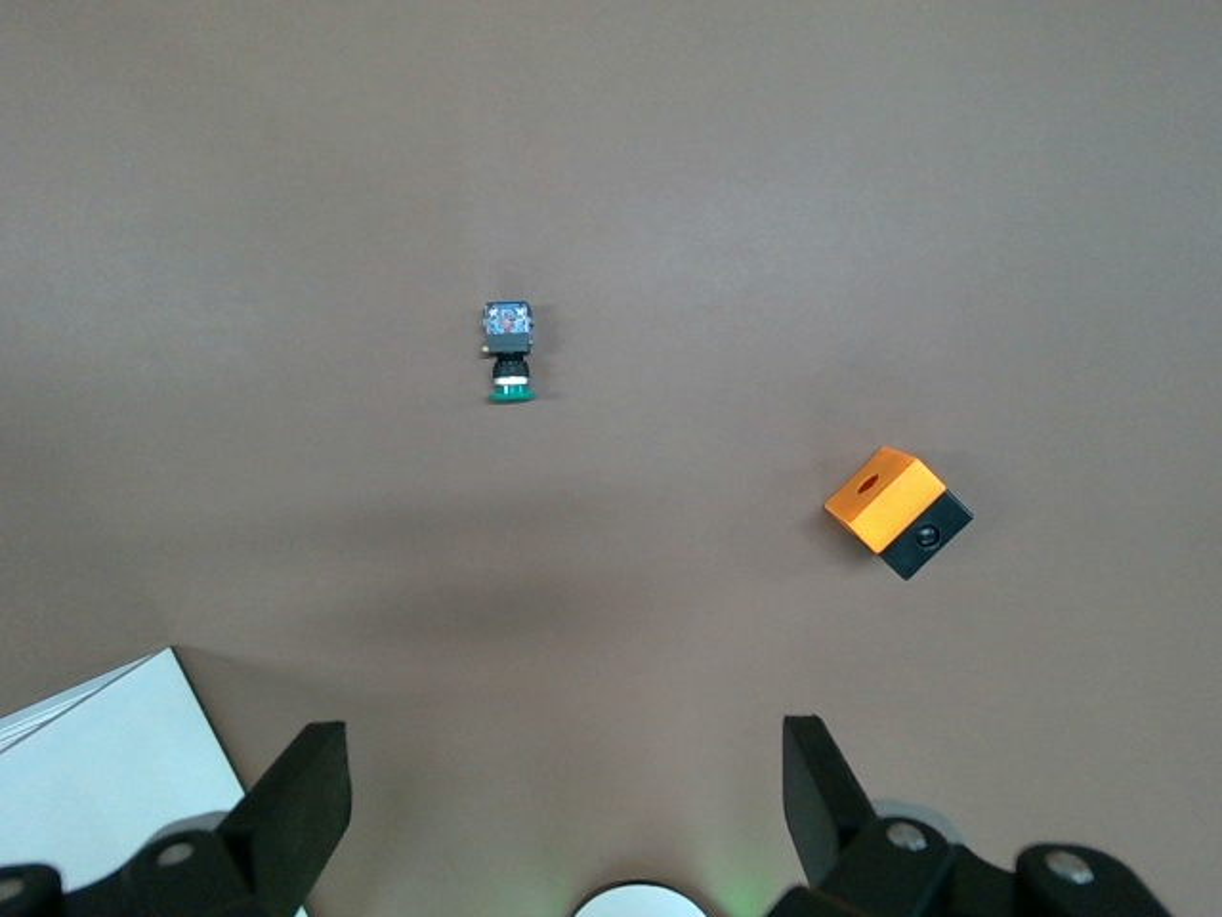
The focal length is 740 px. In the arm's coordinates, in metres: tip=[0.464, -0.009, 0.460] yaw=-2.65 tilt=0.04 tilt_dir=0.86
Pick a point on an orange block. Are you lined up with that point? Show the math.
Orange block: pixel (898, 512)
Where the gripper would land: (619, 459)
Offset right in the picture ≈ 0.210 m
Offset up in the picture ≈ -0.033 m
Picture right, in the arm's axes = (cos(yaw), sin(yaw)) = (cos(-2.65), sin(-2.65)) = (-0.882, -0.472)
Picture up, in the arm's axes = (-sin(yaw), cos(yaw)) = (0.472, -0.882)
Move = offset right · picture right + offset up · picture up = 0.210 · (-0.882, -0.472) + (-0.033) · (0.472, -0.882) = (-0.201, -0.070) m
New position = tip + move = (0.464, -0.009) + (-0.201, -0.070) = (0.263, -0.079) m
Length of the move = √((-0.201)² + (-0.070)²) = 0.213 m
Lined up (within 0.02 m)? 0.213 ≥ 0.02, so no
